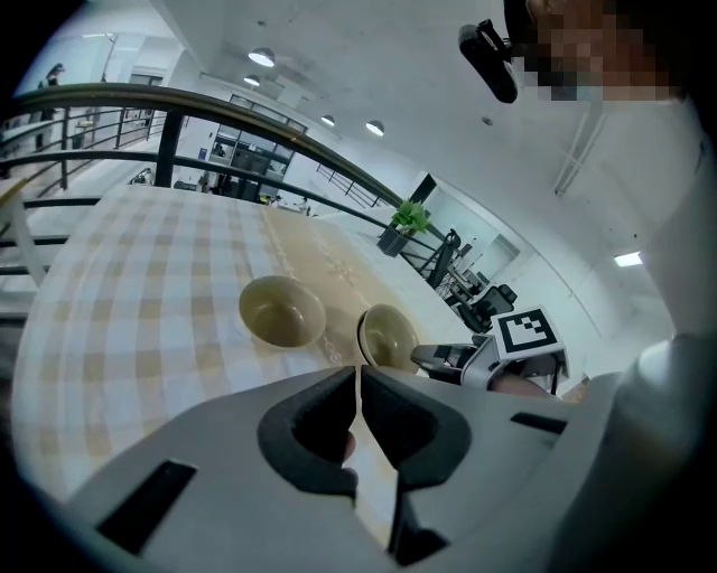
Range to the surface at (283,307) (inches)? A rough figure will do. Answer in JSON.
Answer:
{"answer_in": 10}
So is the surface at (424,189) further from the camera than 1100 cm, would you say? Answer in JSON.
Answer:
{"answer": false}
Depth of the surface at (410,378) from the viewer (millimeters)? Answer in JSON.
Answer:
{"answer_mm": 86}
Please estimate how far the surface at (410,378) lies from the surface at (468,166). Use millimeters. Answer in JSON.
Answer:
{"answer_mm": 4736}
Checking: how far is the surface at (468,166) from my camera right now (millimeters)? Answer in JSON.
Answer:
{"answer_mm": 3015}
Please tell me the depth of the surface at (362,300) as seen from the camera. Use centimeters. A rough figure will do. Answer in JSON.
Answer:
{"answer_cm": 41}
